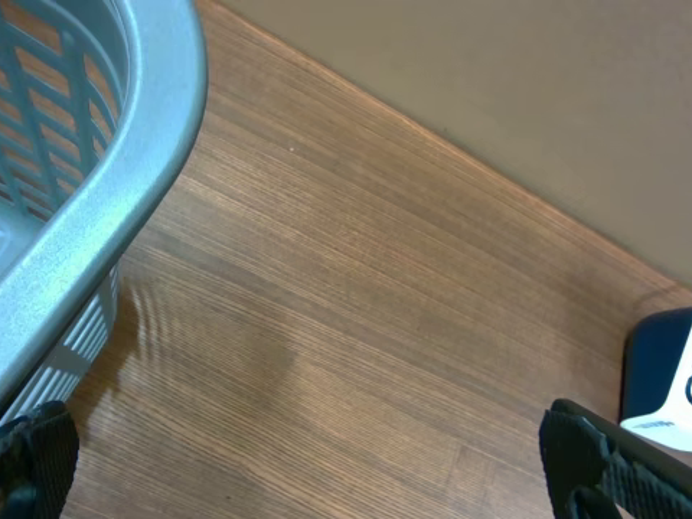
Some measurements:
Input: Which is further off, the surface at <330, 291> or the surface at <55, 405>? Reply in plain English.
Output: Farther: the surface at <330, 291>
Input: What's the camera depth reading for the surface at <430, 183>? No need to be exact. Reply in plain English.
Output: Somewhere near 485 mm.
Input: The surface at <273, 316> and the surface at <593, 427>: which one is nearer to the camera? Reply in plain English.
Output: The surface at <593, 427> is closer.
